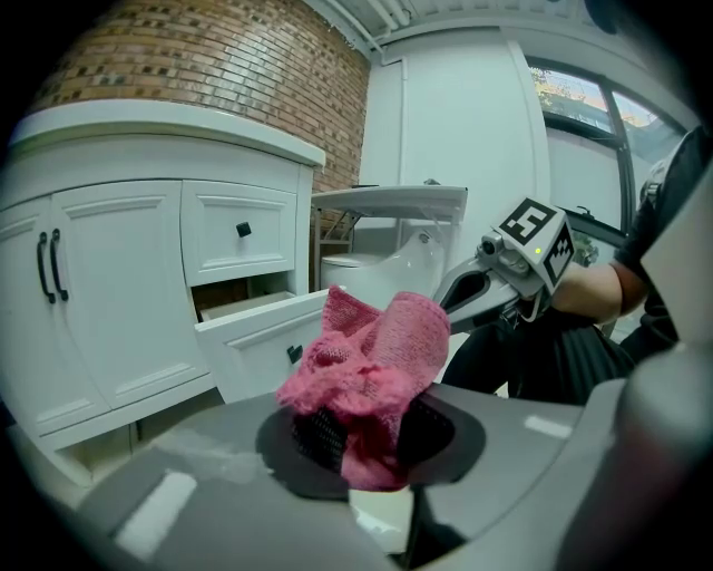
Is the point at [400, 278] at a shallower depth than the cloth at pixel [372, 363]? no
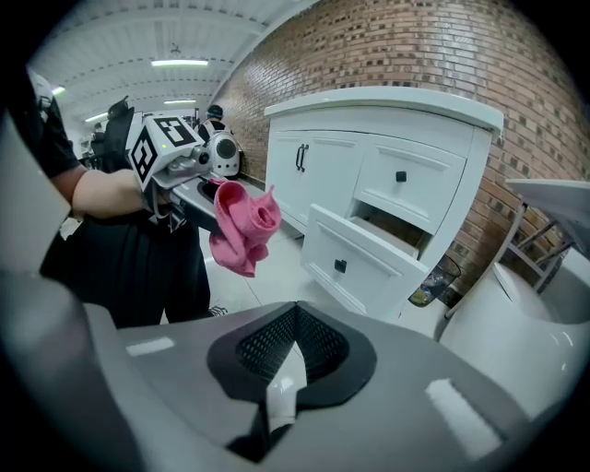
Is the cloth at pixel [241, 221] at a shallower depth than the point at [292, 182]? yes
